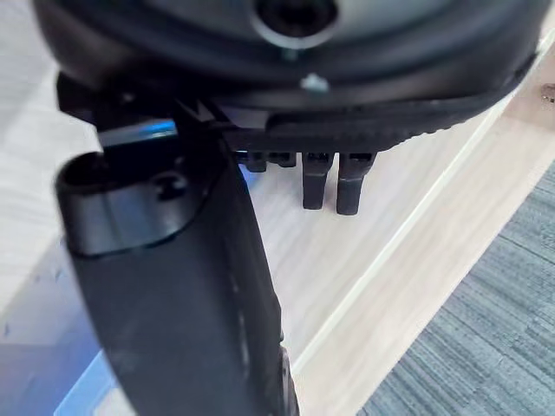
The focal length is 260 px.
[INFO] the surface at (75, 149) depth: 342 millimetres
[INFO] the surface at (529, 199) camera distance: 523 millimetres
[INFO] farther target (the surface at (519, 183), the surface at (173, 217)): the surface at (519, 183)
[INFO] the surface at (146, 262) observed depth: 45 millimetres
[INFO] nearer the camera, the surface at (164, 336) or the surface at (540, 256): the surface at (164, 336)
